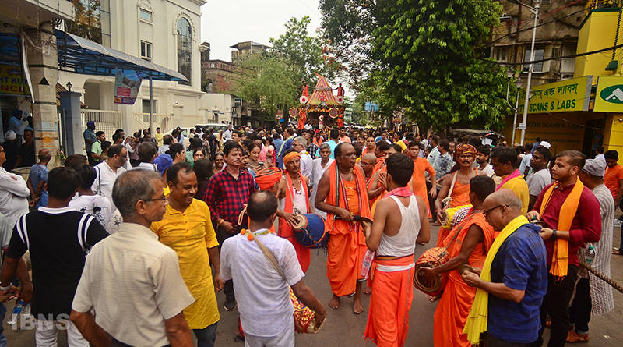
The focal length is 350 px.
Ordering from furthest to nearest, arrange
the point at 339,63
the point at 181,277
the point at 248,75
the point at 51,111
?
the point at 248,75, the point at 339,63, the point at 51,111, the point at 181,277

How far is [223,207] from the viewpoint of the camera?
396 centimetres

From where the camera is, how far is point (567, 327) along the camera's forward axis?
324 centimetres

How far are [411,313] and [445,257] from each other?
1.57 metres

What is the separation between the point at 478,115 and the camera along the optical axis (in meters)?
15.5

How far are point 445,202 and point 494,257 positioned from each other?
2.39m

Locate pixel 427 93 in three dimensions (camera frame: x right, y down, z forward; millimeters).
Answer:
(4997, -3466, 15281)

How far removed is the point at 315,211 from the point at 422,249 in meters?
2.50

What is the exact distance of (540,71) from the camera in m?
18.9

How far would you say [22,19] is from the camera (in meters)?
6.77

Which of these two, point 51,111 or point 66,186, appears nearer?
point 66,186

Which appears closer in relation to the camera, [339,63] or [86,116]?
[86,116]

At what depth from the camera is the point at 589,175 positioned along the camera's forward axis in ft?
12.6

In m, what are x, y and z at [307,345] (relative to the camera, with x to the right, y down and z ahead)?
(-0.04, 1.75, 3.60)

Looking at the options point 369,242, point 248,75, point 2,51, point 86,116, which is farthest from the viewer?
point 248,75

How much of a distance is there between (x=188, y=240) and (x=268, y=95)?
34374 millimetres

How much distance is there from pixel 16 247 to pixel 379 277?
282cm

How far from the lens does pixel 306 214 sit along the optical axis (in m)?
3.87

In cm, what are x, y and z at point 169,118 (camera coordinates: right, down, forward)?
(-1022, -392, 2544)

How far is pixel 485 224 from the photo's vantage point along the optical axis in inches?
110

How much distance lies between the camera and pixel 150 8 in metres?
24.3

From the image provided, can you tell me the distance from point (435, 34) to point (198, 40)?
2069cm

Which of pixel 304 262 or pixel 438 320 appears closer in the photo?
pixel 438 320
